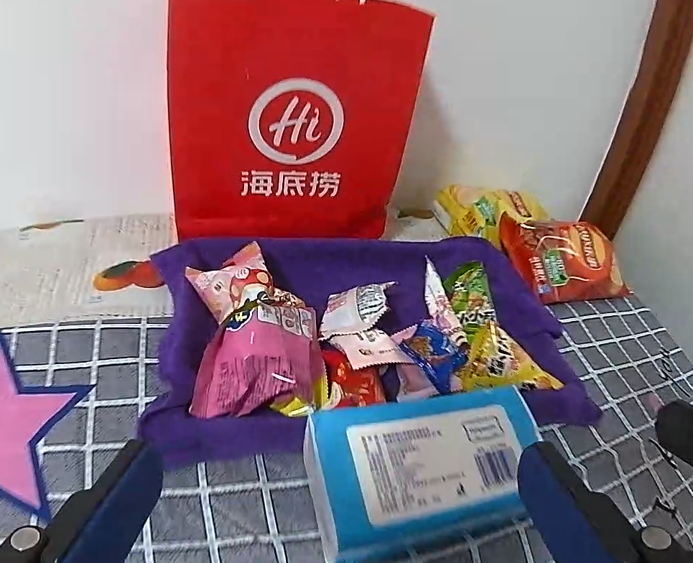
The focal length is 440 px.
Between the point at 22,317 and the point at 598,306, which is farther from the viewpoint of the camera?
the point at 598,306

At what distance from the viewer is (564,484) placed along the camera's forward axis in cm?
8.3

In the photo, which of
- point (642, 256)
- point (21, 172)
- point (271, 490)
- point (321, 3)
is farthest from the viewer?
point (642, 256)

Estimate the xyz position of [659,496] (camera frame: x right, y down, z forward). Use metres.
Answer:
(0.292, 0.190, 0.295)

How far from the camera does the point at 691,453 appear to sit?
10.6 centimetres

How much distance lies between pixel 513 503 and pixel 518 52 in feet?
1.78

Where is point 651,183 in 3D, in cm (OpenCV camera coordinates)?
(52.8, -18.2, 62.2)

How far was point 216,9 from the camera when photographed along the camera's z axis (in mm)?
290

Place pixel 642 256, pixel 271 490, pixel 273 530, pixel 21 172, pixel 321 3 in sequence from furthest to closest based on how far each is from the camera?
1. pixel 642 256
2. pixel 21 172
3. pixel 321 3
4. pixel 271 490
5. pixel 273 530

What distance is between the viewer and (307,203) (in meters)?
0.44

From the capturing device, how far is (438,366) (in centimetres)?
33.1

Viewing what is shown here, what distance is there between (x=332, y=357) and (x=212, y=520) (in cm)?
15.7

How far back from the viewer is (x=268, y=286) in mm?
353

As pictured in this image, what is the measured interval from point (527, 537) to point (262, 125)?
398 millimetres

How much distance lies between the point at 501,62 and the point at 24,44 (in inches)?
22.70

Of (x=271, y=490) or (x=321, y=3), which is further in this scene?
(x=321, y=3)

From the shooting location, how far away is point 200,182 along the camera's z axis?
1.296 feet

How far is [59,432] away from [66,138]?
331mm

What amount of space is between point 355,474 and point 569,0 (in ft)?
2.08

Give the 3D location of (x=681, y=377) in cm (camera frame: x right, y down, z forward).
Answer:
(42.3, 11.0, 43.0)

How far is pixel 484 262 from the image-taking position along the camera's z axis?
479 millimetres

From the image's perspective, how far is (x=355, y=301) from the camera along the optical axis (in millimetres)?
374

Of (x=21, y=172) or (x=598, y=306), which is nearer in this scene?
(x=21, y=172)
